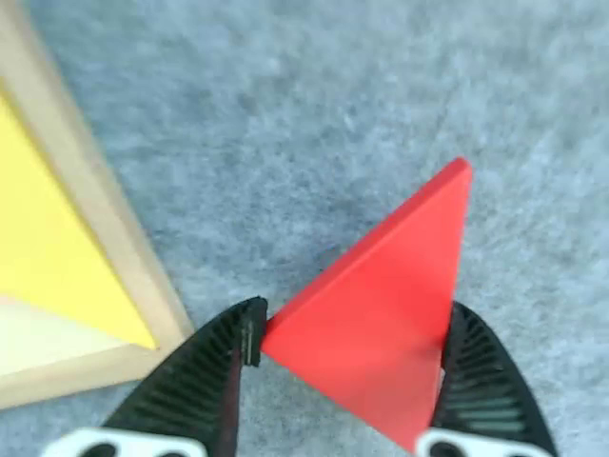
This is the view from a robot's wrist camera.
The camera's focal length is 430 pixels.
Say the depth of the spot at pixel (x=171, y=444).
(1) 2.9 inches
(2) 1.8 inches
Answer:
(1) 2.9 inches
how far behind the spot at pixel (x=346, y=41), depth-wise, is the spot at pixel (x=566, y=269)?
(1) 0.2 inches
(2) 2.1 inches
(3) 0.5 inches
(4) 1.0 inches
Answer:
(4) 1.0 inches
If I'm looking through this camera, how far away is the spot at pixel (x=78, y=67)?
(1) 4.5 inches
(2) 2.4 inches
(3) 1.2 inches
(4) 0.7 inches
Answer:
(1) 4.5 inches
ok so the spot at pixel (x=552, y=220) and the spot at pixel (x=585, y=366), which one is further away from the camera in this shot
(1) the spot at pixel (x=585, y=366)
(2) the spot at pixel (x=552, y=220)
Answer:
(1) the spot at pixel (x=585, y=366)
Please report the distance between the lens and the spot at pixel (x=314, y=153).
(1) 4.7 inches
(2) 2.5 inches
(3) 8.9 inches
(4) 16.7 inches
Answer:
(1) 4.7 inches
